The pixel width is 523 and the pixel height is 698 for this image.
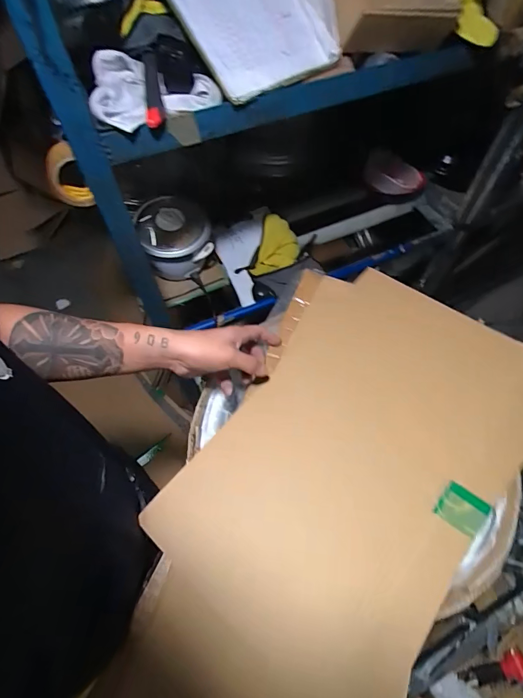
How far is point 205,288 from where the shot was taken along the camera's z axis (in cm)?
113.6

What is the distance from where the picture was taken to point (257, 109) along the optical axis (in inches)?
23.77

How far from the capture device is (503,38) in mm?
737

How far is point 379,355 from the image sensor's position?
0.570m

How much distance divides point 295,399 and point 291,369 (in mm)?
47

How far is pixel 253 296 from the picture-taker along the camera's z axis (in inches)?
44.70

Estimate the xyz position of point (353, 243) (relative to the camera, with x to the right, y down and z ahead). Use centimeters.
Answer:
(51.3, -58.7, 210.0)

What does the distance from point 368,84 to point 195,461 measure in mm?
696

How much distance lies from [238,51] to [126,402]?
56.42 inches

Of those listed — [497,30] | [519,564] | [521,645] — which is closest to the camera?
[497,30]

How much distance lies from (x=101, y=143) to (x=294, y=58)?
0.349 m

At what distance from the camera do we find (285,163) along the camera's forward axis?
141.4 centimetres

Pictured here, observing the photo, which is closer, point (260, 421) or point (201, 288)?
point (260, 421)

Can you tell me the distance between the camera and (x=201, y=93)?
23.49 inches

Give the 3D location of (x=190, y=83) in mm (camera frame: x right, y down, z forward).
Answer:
(-111, -416, 592)

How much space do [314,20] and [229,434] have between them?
0.715 m

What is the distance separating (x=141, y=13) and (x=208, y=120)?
0.829ft

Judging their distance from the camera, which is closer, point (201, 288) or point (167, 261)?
point (167, 261)

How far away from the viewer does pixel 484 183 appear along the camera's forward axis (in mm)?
1128

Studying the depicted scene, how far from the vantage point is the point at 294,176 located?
1471 mm

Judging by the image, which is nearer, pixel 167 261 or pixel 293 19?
pixel 293 19

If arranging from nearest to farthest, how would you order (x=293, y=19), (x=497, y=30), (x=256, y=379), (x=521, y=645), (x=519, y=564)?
(x=256, y=379)
(x=293, y=19)
(x=497, y=30)
(x=521, y=645)
(x=519, y=564)

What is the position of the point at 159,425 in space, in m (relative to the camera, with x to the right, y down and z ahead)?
(-0.454, 0.338, 1.671)
